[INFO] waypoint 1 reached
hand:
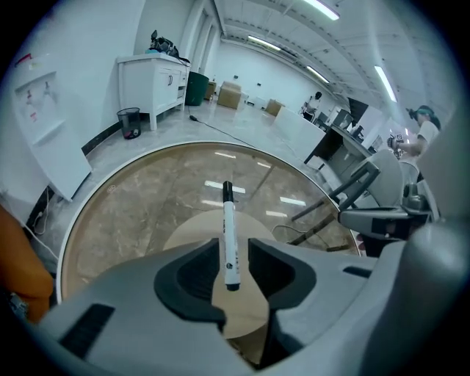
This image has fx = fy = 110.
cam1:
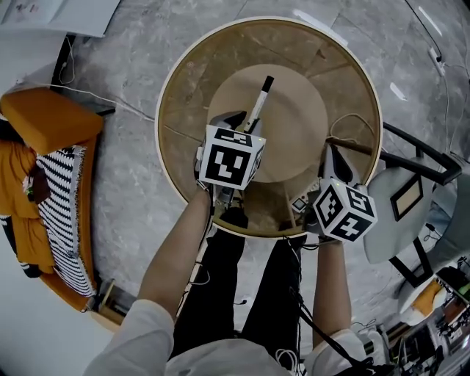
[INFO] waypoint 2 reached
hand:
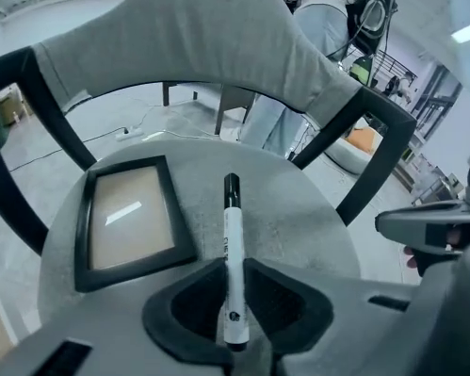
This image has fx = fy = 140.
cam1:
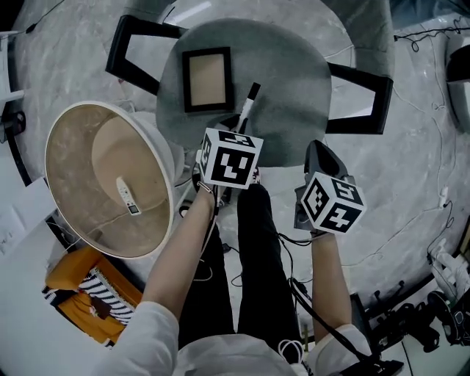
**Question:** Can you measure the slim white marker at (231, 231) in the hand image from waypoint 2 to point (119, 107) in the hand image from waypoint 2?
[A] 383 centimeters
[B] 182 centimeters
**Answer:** B

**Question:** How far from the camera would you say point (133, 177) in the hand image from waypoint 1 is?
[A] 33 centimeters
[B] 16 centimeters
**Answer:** B

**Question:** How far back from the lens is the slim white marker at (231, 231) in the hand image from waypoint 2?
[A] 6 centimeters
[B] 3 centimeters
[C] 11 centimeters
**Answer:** C

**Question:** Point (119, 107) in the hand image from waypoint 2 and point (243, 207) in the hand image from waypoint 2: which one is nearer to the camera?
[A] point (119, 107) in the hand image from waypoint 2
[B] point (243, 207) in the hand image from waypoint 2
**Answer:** B

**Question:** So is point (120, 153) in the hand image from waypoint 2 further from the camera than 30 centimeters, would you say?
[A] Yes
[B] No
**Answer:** B

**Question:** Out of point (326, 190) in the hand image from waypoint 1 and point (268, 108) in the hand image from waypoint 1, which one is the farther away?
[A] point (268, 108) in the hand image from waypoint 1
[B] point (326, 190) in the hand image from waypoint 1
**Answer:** A

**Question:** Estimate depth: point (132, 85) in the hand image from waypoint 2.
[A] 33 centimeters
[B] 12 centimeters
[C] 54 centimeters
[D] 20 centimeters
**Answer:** D

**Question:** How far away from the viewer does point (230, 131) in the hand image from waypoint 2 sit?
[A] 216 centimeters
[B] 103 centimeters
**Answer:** B

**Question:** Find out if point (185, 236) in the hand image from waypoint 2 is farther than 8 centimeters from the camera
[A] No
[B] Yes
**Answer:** B

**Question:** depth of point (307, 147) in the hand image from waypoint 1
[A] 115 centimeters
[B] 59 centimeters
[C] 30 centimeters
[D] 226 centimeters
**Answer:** D

